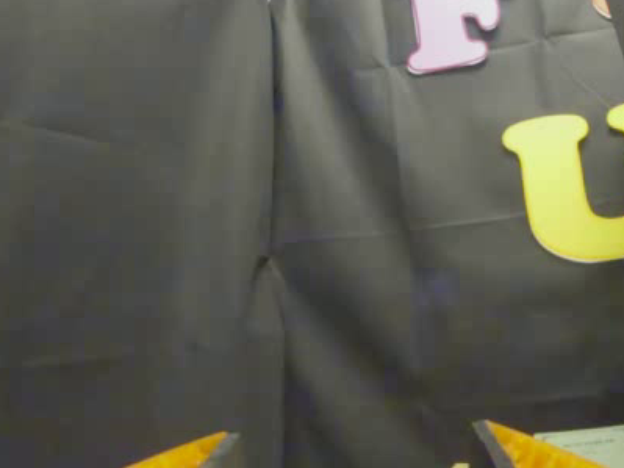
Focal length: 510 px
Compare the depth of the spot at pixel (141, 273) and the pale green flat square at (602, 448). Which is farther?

The spot at pixel (141, 273), I'd say.

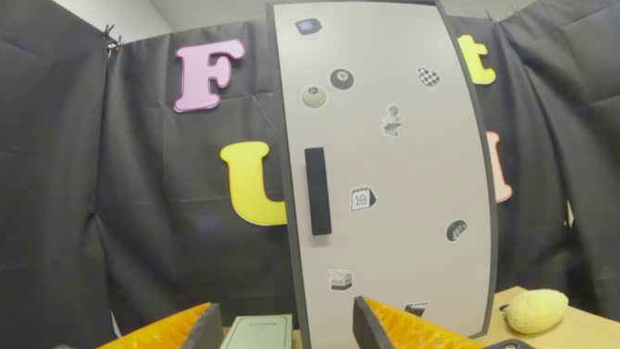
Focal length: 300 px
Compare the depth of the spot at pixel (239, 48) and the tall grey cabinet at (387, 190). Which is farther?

The spot at pixel (239, 48), I'd say.

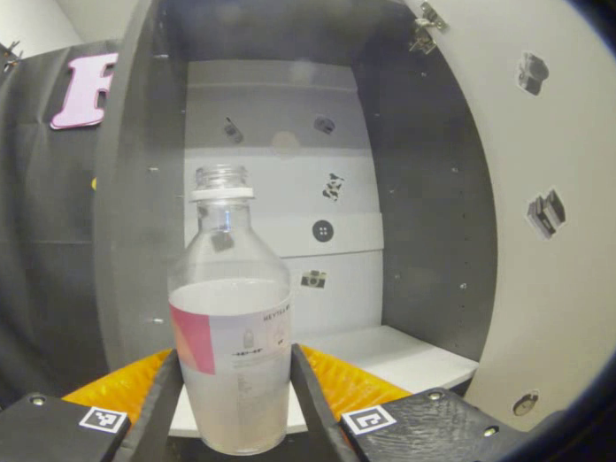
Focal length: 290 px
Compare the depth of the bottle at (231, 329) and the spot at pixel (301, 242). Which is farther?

The spot at pixel (301, 242), I'd say.

